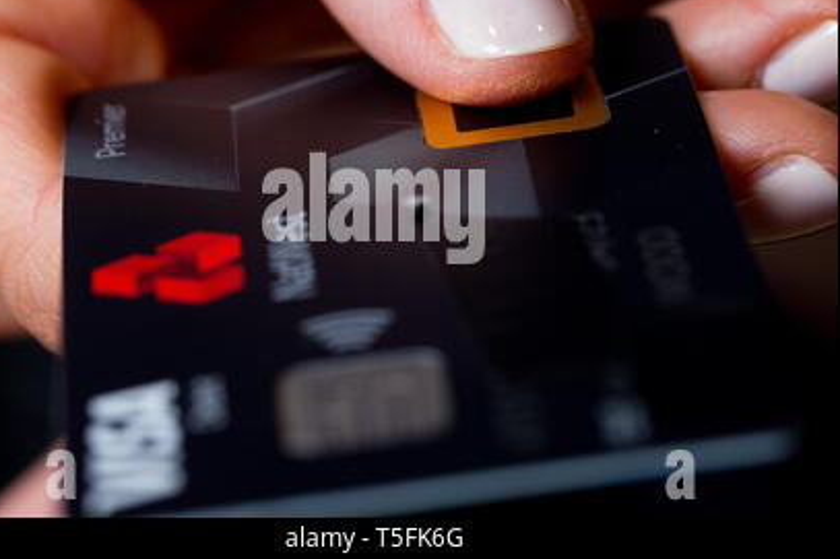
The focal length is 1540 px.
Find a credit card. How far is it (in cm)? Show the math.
Pixel: (393, 316)
Endpoints: (65, 304), (764, 291)
Span in the image = sqrt((764 - 65)^2 + (304 - 291)^2) = 699 px
Physical span ≈ 5.4 cm
Depth = focal length * physical span / span in the image = 1540 * 5.4 / 699 = 11.9 cm
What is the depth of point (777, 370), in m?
0.11
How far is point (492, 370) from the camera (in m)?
0.11
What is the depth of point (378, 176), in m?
0.13
